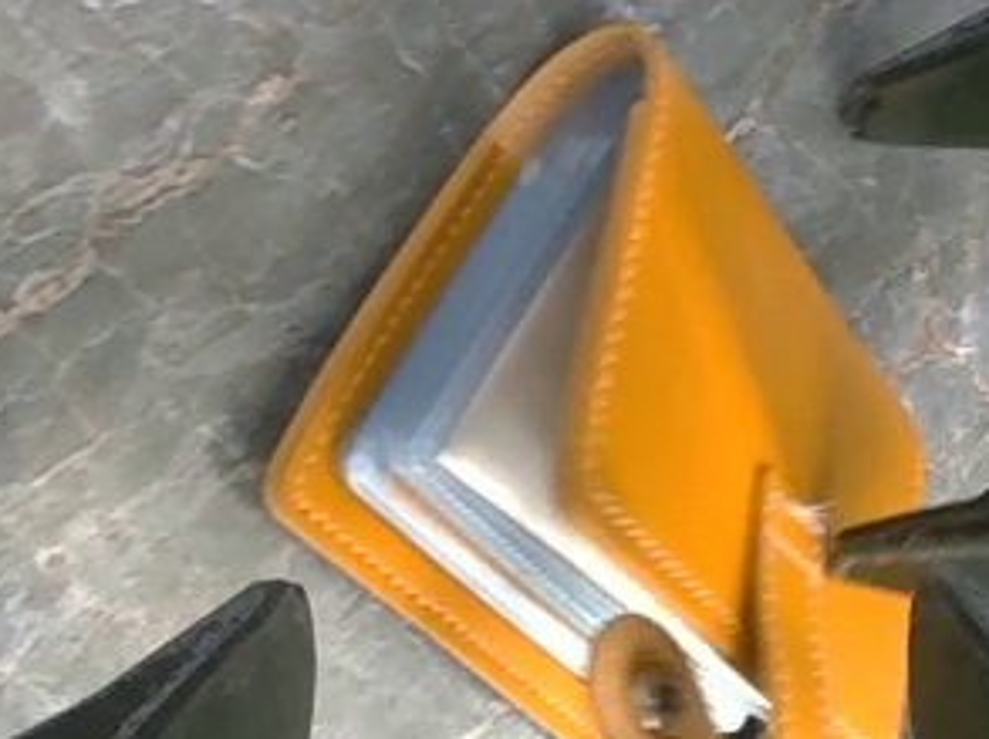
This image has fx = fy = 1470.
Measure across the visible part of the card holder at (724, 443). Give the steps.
Actual span ≈ 7.8 cm
Edges: (497, 690), (821, 289)
Apparent span = √((821 - 497)² + (690 - 289)²) = 516 px
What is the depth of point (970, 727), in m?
0.12
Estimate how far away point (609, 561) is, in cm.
17.5
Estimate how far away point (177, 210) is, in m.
0.17
